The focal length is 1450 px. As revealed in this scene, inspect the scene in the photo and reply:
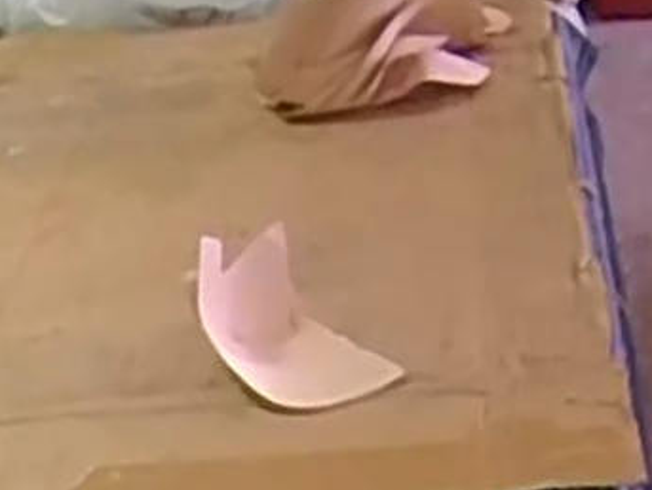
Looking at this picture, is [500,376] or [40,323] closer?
[500,376]

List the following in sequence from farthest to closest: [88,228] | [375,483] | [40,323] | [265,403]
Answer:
[88,228], [40,323], [265,403], [375,483]

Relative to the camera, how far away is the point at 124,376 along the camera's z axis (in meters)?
0.911

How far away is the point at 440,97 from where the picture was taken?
4.031 feet

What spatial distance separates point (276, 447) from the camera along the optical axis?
841 mm

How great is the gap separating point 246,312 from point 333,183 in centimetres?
18.1

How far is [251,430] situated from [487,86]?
1.583 ft

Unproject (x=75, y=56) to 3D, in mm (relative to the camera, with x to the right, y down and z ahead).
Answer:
(-244, -184, 1421)

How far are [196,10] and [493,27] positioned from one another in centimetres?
34.1

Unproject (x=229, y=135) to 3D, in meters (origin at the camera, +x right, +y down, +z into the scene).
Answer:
(-0.080, -0.090, 1.198)

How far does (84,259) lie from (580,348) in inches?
14.14

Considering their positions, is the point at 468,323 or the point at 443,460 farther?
the point at 468,323

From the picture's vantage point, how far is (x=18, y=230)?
1.076 meters

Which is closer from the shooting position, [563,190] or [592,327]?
[592,327]

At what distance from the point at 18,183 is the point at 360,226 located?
13.09 inches

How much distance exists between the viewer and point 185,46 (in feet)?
4.679

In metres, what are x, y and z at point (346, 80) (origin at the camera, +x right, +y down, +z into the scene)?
(0.017, -0.137, 1.203)

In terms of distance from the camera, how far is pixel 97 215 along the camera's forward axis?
1100 millimetres

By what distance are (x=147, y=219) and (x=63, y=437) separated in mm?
254

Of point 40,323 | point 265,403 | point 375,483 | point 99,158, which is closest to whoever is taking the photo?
point 375,483

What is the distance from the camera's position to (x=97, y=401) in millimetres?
895

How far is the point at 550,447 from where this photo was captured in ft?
2.643

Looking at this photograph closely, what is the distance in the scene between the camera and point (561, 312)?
91.6 cm
